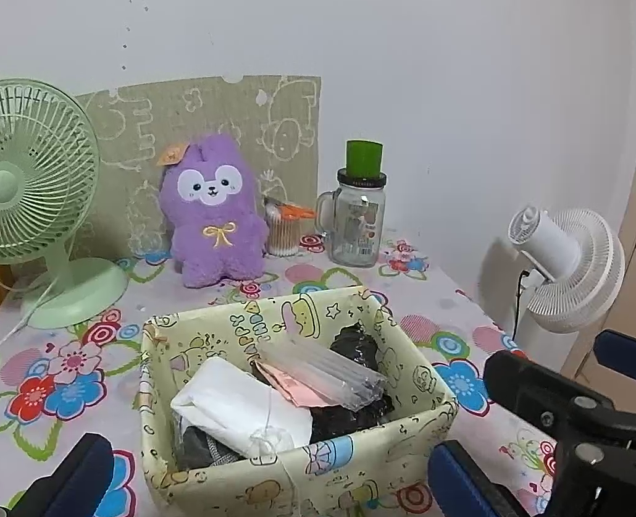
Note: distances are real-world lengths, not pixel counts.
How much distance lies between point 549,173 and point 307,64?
0.651m

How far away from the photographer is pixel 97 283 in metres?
0.465

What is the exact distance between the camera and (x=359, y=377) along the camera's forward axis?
0.823 feet

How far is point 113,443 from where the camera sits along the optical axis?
266mm

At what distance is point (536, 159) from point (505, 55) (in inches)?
10.38

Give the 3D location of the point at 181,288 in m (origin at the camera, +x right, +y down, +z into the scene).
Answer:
(-0.188, 0.038, 0.500)

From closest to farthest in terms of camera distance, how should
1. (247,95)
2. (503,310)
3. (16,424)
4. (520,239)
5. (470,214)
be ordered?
(16,424)
(247,95)
(520,239)
(470,214)
(503,310)

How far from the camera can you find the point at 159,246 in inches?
23.57

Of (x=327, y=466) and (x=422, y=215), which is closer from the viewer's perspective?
(x=327, y=466)

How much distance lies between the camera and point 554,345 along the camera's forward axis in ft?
3.770

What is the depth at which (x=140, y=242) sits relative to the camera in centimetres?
58.5

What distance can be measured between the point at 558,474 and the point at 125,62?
617 millimetres

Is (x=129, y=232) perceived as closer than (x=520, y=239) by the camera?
Yes

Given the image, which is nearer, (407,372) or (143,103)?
(407,372)

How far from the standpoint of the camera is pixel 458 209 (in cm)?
77.2

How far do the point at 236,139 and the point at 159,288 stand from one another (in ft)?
0.853

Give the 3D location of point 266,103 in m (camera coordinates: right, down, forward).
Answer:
(-0.073, -0.247, 0.562)

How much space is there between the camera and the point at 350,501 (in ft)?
0.741

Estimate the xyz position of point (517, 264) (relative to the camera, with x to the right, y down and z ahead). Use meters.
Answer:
(0.528, -0.007, 0.911)

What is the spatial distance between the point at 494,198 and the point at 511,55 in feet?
1.086

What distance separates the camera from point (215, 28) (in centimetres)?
48.3

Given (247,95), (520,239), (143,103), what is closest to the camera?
(143,103)

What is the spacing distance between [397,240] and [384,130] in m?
0.200
